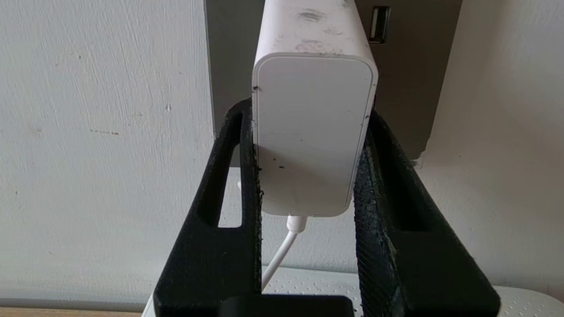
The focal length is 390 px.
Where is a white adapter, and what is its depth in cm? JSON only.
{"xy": [314, 68], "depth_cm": 9.4}
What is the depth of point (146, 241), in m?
0.205
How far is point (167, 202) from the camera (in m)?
0.191
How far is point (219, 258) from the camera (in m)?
0.076
